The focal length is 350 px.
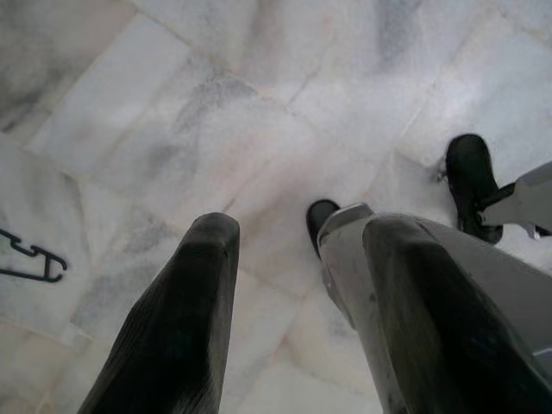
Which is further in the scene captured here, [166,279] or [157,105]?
[157,105]

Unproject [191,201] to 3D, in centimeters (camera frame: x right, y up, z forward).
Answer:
(-15.7, 1.3, 63.1)

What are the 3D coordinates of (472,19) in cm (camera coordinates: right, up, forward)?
(32.4, 31.8, 58.3)

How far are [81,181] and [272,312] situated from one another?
42.2 cm

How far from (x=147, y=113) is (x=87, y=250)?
27.6cm

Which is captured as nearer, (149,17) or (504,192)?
(504,192)

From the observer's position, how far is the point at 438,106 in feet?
1.962

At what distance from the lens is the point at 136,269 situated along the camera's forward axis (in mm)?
648

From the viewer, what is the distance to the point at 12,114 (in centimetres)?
62.3

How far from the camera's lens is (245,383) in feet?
2.166

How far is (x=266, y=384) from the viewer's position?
0.658 meters

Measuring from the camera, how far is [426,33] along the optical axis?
587 millimetres

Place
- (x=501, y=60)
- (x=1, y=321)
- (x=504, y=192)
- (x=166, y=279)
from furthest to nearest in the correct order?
(x=1, y=321) → (x=501, y=60) → (x=504, y=192) → (x=166, y=279)

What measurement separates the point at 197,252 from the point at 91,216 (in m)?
0.653

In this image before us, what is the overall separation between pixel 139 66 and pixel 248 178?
0.272 metres

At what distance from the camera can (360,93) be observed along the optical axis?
0.599 metres

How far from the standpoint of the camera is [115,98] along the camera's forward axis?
0.615 meters
